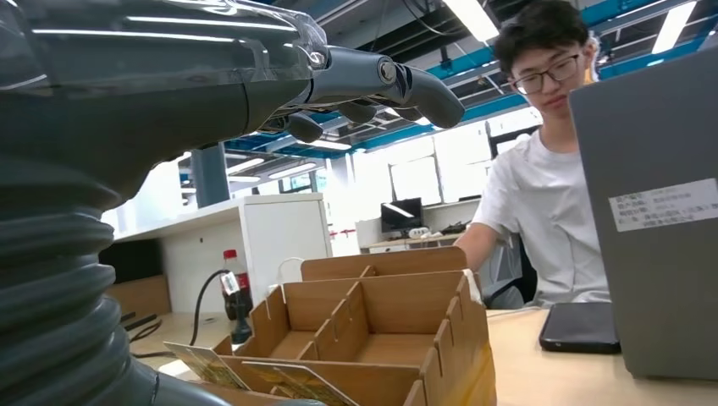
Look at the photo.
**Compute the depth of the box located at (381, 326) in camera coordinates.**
From the lens, the box located at (381, 326) is about 13.4 inches away.

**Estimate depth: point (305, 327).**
Point (305, 327) sits 15.1 inches from the camera.

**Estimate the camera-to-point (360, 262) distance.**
The estimated depth of point (360, 262) from the camera is 14.5 inches.

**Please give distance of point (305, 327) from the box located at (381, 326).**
In the real scene, point (305, 327) and the box located at (381, 326) are separated by 3.6 inches, point to point.

